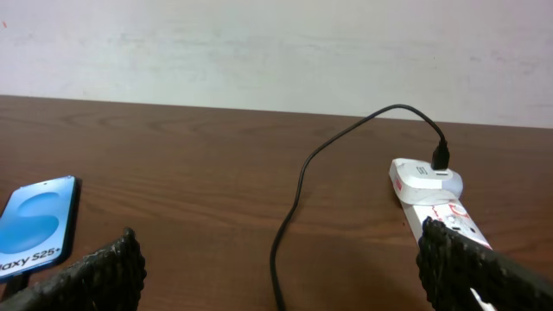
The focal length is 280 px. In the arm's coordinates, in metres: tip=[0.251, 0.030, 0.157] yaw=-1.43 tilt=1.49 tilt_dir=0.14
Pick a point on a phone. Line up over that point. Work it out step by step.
Phone: at (37, 220)
Spot straight below the gripper: below the picture
Error right in the picture ≈ -0.272 m
Error up in the picture ≈ 0.177 m
Picture right, in the arm's axes = (cos(yaw), sin(yaw)) = (cos(-1.43), sin(-1.43)) = (0.140, -0.990)
Picture up, in the arm's axes = (-sin(yaw), cos(yaw)) = (0.990, 0.140)
Move = error right · picture right + error up · picture up = -0.272 · (0.140, -0.990) + 0.177 · (0.990, 0.140) = (0.137, 0.294) m
Goal = tip + move = (0.251, 0.030) + (0.137, 0.294) = (0.388, 0.324) m
Distance to move = √(0.137² + 0.294²) = 0.324 m
Lined up already (within 0.02 m)? 0.324 ≥ 0.02, so no
